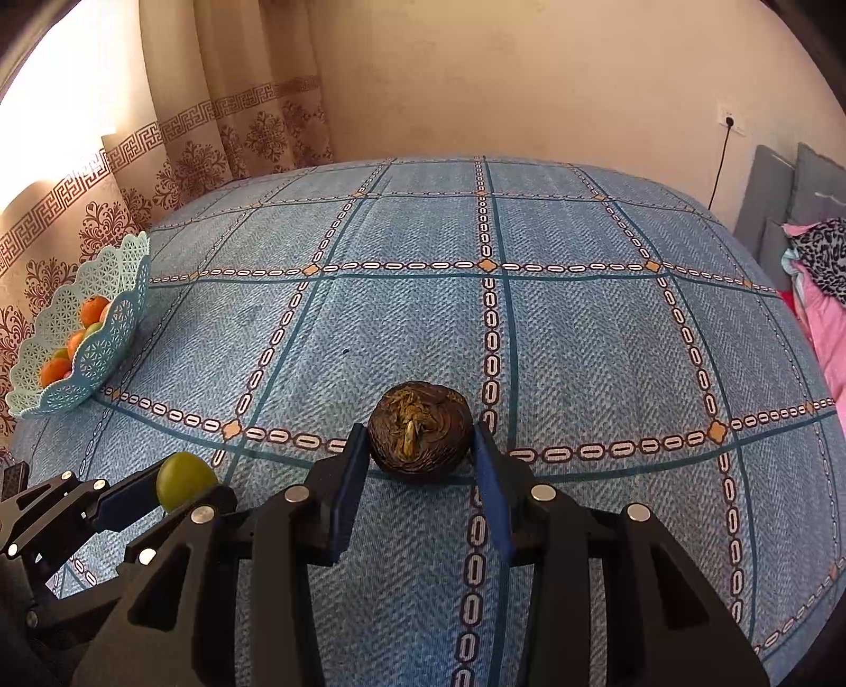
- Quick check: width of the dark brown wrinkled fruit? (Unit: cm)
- It measures about 3.9 cm.
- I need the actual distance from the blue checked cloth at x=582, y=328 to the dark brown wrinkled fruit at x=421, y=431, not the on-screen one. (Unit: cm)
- The distance is about 11.9 cm.
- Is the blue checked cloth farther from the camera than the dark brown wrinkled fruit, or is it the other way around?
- The blue checked cloth is more distant.
